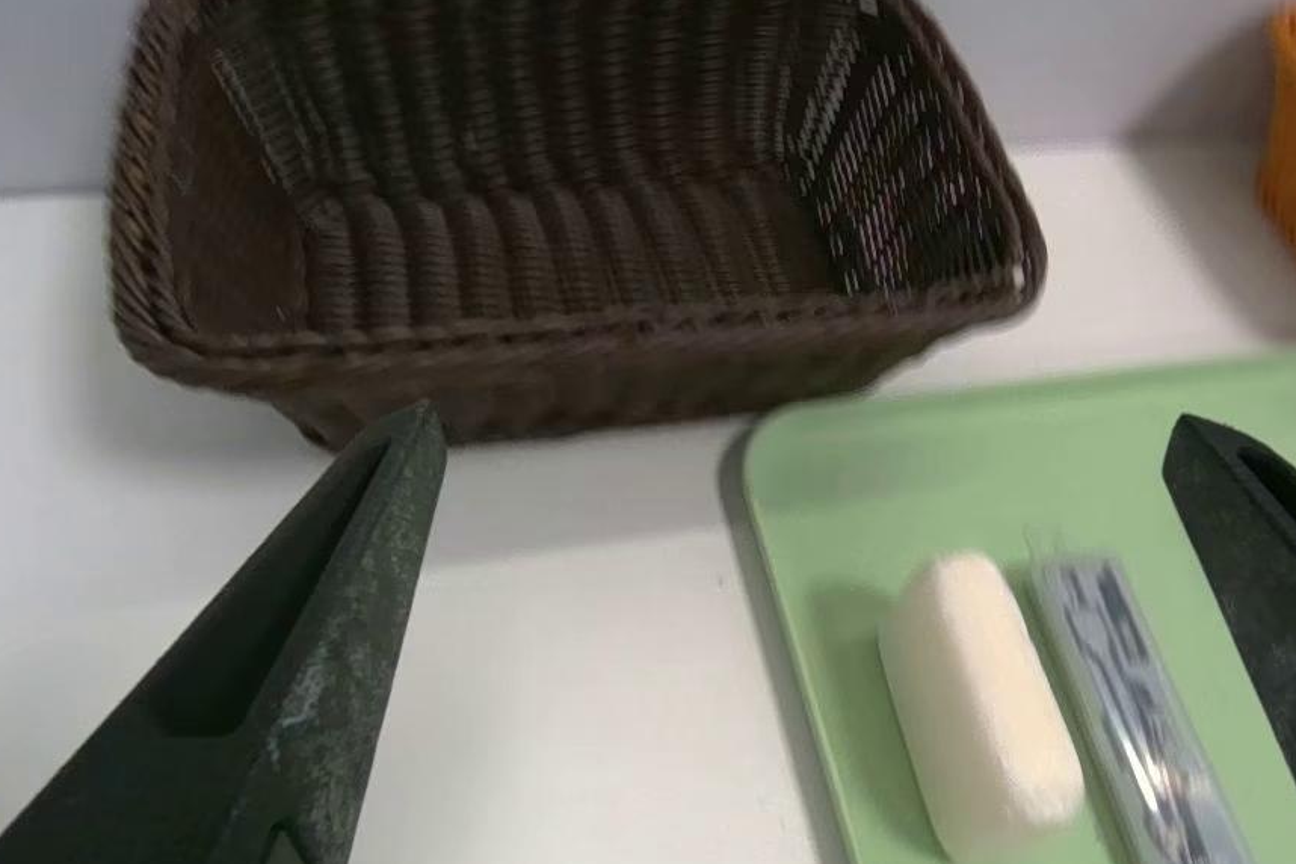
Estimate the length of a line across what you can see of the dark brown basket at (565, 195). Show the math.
Real span ≈ 29.6 cm
Edges: (111, 212), (1010, 170)
Span in pixels = sqrt((1010 - 111)^2 + (212 - 170)^2) = 900 px
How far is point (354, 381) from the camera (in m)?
0.28
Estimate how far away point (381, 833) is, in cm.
29.7
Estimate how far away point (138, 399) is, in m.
0.37
